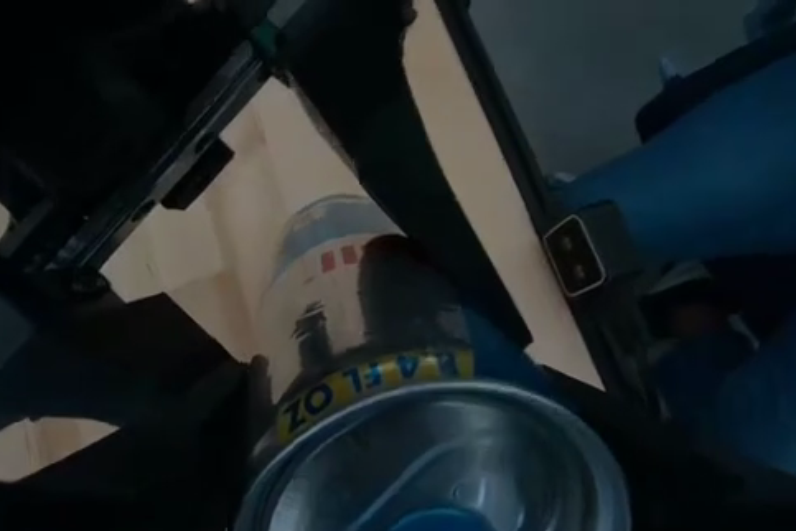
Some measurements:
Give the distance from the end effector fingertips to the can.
30 mm
